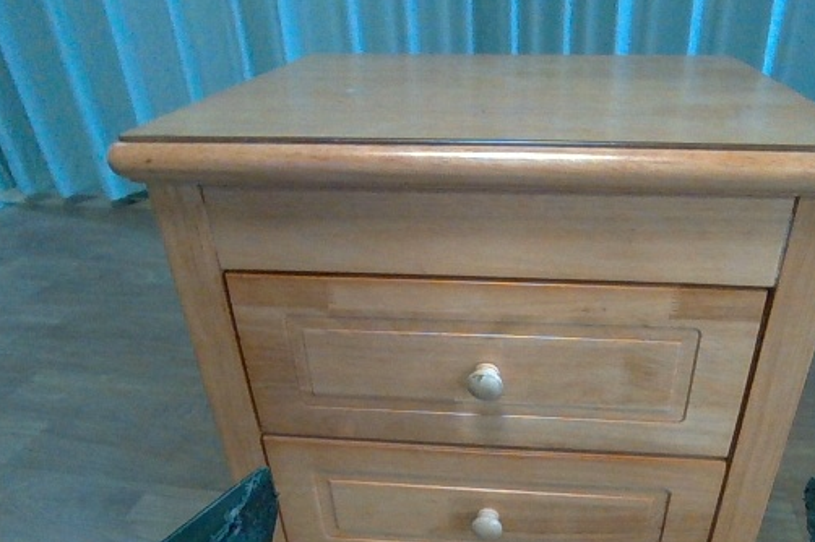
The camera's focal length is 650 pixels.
Would the nightstand at x=508, y=317 remain out ahead of the end effector after it moves 10 cm forward? (yes/no)
=> yes
